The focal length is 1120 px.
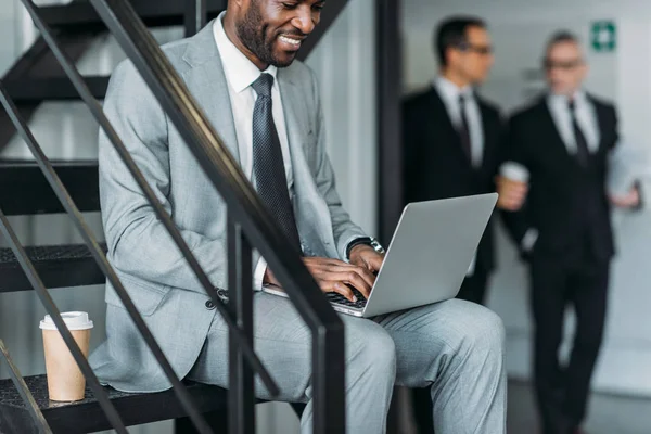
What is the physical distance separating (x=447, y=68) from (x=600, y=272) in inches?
44.7

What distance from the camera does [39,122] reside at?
344 centimetres

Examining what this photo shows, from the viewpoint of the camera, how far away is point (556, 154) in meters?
5.08

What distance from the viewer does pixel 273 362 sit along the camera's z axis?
2262 mm

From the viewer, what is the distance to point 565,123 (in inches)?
202

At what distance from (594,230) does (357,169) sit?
5.03ft

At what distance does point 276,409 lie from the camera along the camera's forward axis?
12.8ft

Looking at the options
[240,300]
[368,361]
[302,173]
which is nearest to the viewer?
[240,300]

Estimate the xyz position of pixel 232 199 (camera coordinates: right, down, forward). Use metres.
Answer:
(-0.13, -0.03, 1.61)

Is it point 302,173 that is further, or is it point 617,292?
point 617,292

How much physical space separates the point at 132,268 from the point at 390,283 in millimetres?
543

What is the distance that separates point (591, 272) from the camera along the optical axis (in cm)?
499

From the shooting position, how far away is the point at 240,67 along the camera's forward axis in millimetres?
2574

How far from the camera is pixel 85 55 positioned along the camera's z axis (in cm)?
355

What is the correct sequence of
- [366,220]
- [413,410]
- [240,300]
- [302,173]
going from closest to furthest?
[240,300] < [302,173] < [366,220] < [413,410]

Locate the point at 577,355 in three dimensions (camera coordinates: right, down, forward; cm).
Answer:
(114, 63, 505)

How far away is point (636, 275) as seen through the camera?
227 inches

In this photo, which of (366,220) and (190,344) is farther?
(366,220)

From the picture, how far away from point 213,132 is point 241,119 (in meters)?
0.85

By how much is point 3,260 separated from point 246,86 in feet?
2.21

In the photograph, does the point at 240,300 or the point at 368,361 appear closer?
the point at 240,300

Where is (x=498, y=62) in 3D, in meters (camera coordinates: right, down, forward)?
(0.93, -0.83, 6.02)

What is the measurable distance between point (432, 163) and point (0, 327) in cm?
205
